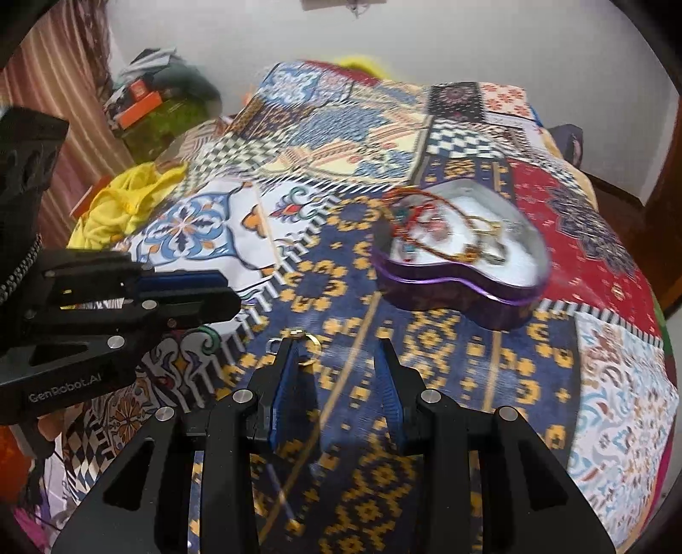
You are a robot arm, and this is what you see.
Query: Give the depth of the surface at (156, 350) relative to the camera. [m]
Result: 0.121 metres.
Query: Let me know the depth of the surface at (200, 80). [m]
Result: 1.123 metres.
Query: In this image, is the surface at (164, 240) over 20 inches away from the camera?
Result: No.
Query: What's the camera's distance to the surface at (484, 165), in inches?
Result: 7.9 inches.
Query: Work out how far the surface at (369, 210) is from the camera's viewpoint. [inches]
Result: 7.9 inches.
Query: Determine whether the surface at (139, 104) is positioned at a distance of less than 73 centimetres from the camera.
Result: No.
